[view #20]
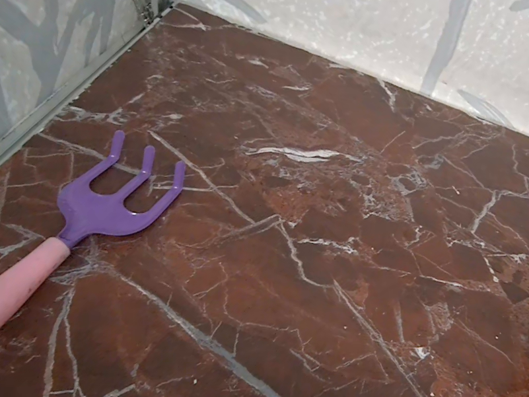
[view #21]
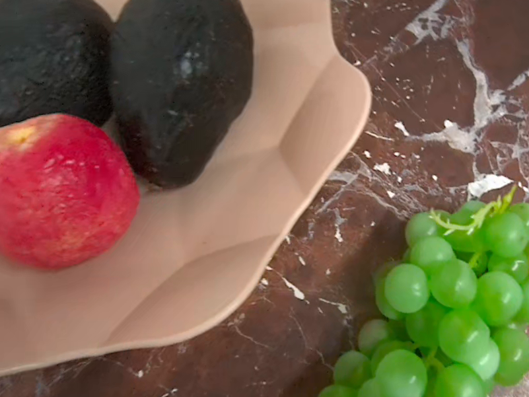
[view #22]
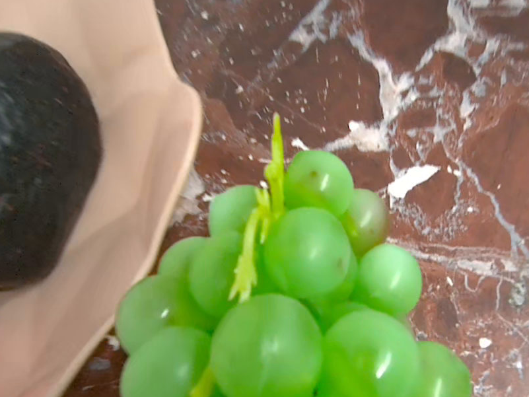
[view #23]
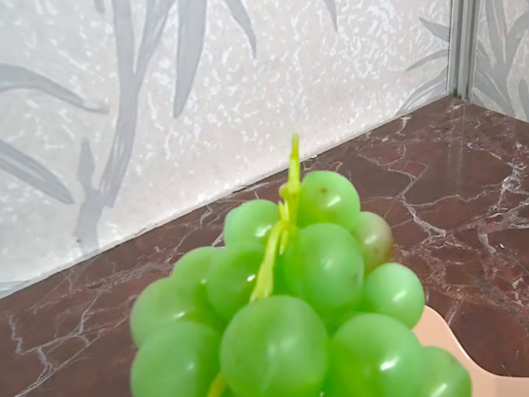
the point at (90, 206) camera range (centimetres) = 53
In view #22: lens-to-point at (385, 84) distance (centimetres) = 24
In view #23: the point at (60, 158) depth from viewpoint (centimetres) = 50
